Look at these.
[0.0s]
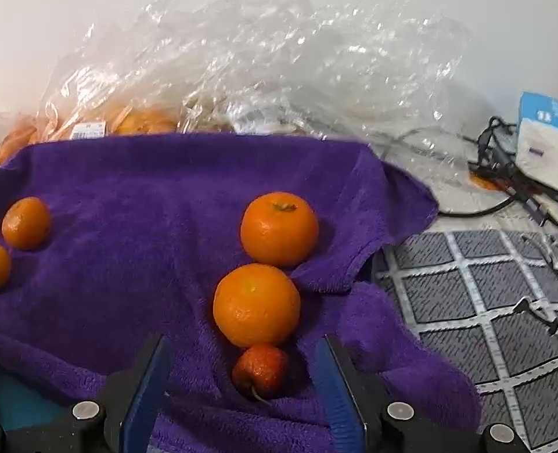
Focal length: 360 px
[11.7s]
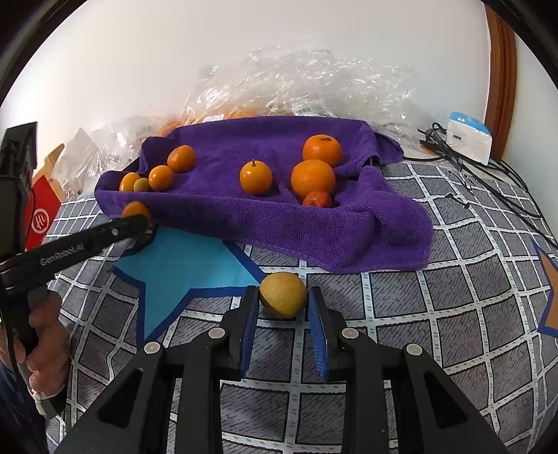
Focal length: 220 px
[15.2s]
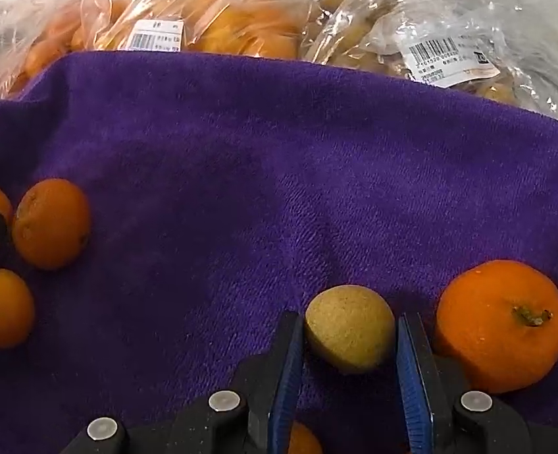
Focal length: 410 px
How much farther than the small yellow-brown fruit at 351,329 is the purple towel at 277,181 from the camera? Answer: My estimate is 0.068 m.
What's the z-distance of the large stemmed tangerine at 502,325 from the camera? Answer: Close to 0.094 m.
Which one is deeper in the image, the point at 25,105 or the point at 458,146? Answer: The point at 25,105 is further away.
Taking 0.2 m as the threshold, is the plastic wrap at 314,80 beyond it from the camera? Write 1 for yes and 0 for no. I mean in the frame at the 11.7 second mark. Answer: 1
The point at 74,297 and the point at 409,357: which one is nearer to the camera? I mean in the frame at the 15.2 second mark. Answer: The point at 409,357 is the nearer one.
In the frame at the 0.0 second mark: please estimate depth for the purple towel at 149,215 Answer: The purple towel at 149,215 sits about 0.242 m away.
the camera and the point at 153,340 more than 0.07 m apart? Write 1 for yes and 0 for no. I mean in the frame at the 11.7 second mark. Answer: 1
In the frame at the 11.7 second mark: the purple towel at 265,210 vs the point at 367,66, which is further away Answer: I think the point at 367,66.
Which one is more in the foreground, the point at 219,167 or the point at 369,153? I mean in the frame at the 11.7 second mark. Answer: The point at 369,153 is closer.
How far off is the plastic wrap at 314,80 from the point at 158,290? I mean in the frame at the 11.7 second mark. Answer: Approximately 0.392 m.
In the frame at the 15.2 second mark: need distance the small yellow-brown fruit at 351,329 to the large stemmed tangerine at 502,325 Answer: Close to 0.042 m.
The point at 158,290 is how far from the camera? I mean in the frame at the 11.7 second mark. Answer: Around 0.145 m.
